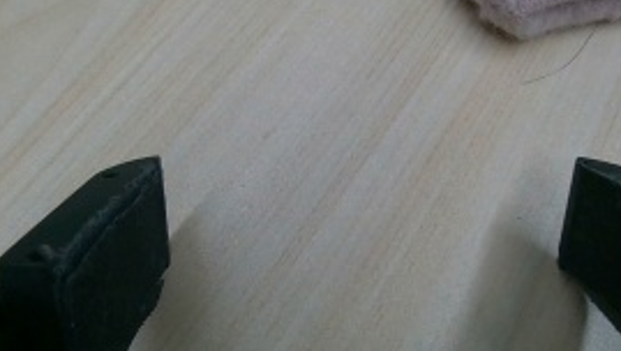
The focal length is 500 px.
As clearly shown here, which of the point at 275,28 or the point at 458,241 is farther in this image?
the point at 275,28

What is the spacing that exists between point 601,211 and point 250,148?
72 mm

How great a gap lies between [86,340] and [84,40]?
91 millimetres

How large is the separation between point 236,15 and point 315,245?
0.067m

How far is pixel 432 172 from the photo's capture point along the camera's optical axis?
4.44 inches

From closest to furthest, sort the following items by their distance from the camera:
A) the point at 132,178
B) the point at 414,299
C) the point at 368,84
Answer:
the point at 132,178, the point at 414,299, the point at 368,84

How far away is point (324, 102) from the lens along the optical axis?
12.1 centimetres

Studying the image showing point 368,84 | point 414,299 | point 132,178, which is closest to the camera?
point 132,178

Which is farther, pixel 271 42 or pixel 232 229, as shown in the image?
pixel 271 42

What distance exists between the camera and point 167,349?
9.8 centimetres

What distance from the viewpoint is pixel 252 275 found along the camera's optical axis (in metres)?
0.104

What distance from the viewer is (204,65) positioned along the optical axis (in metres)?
0.126

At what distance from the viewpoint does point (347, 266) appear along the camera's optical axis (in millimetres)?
104

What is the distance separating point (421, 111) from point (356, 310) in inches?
1.94

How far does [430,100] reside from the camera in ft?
0.397

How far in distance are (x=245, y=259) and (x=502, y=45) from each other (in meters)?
0.084

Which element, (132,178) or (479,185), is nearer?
(132,178)

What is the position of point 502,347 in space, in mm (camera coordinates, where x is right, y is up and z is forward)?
(37, -33, 97)

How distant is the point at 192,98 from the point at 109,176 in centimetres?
4.5

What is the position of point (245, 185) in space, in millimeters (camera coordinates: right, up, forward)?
(-14, -2, 112)

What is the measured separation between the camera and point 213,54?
12.8 centimetres

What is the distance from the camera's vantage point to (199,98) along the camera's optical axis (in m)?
0.122

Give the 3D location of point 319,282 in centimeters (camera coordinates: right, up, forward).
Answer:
(0.2, -2.2, 10.3)
